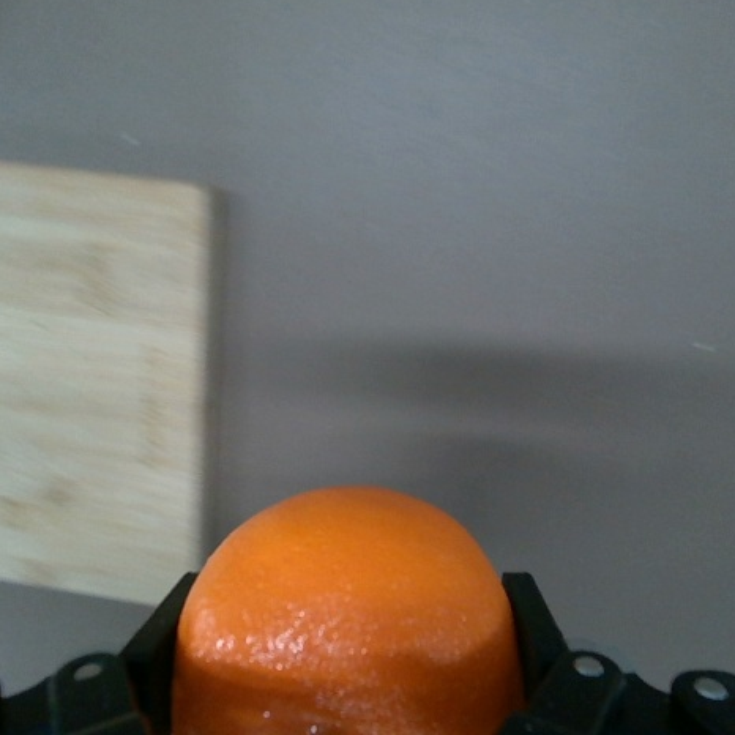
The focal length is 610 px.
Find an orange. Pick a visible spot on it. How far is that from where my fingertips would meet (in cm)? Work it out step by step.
Where the fingertips would meet: pixel (357, 594), depth ≈ 16.4 cm
Orange: pixel (350, 612), depth ≈ 11.4 cm
Forward = object depth - fingertip depth = 11.4 - 16.4 = -5.0 cm
Right of the fingertips ≈ 0.2 cm
Down from the fingertips ≈ -1.5 cm
Total distance = √(forward² + right² + down²) = √((-5.0)² + 0.2² + (-1.5)²) = 5.2 cm
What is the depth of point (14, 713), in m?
0.10
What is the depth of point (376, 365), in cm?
32.4
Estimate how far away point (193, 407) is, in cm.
32.5
